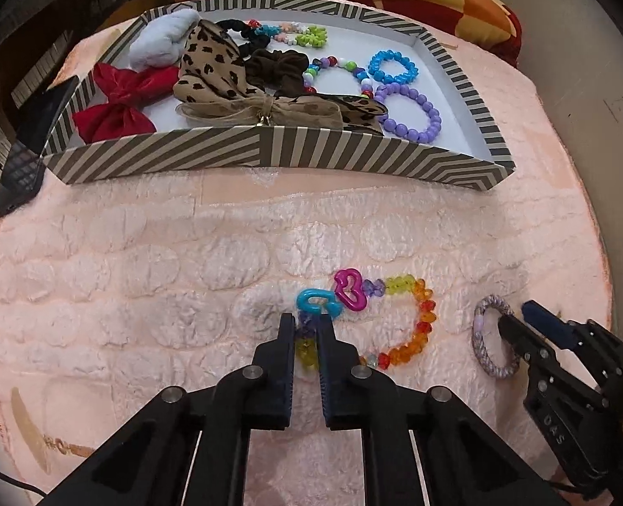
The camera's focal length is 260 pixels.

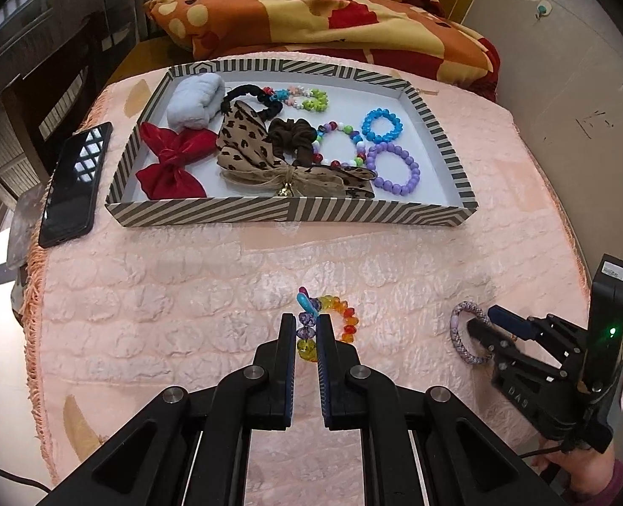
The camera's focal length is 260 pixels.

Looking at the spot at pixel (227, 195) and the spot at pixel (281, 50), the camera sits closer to the spot at pixel (227, 195).
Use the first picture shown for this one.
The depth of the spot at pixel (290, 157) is 0.135 m.
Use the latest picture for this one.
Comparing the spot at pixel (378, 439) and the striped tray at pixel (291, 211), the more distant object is the striped tray at pixel (291, 211).
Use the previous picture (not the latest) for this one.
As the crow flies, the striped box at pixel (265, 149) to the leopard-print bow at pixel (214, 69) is 0.066 m.
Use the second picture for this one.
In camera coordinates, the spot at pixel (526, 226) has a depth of 0.283 m.
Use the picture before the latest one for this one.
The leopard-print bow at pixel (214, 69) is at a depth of 0.119 m.
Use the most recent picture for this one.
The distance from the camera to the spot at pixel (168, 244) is 0.184 m.
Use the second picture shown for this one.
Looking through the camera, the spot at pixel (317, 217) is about 0.206 m away.
